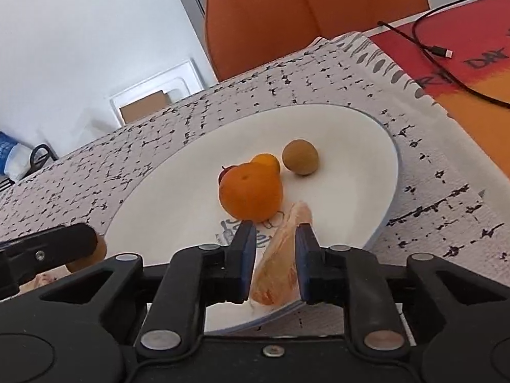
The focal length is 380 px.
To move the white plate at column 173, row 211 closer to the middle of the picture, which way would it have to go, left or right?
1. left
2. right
2

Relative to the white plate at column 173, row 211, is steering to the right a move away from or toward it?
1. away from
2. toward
1

